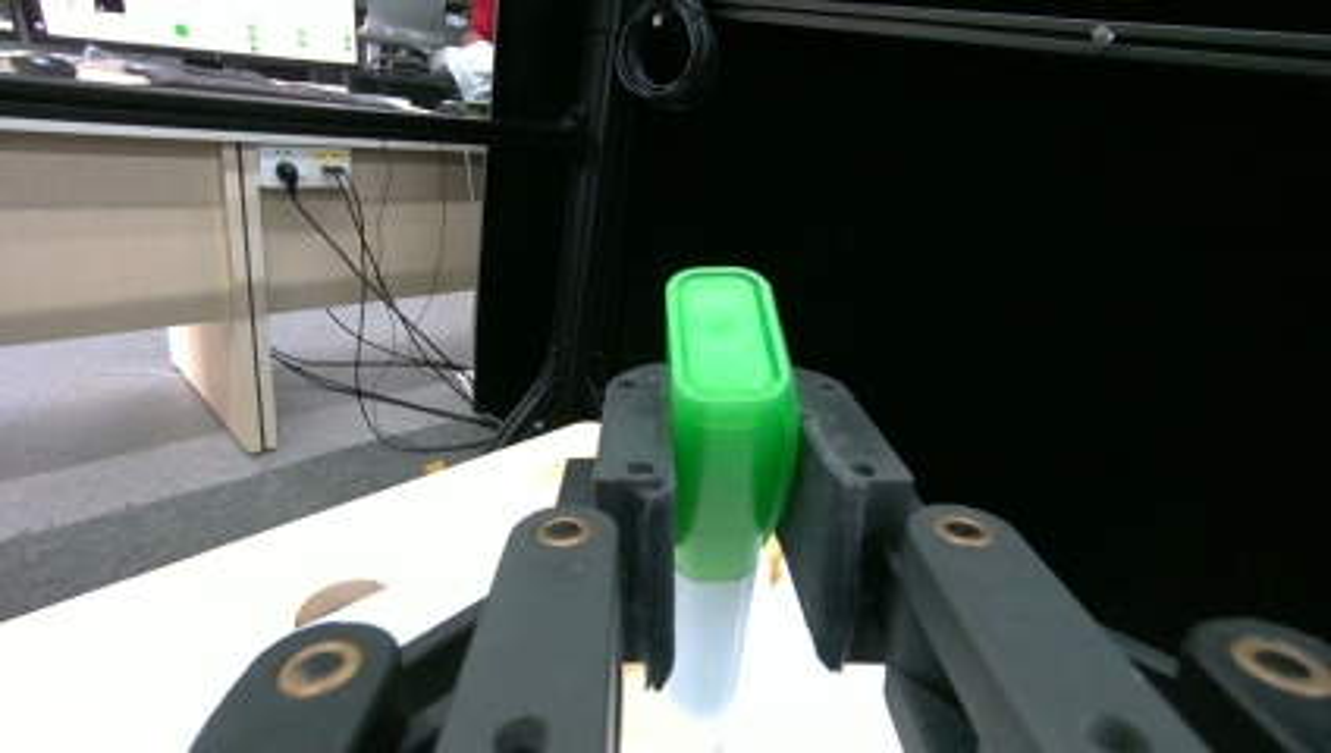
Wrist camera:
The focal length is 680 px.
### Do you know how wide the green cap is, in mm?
17

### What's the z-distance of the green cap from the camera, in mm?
89

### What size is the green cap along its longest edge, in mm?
50

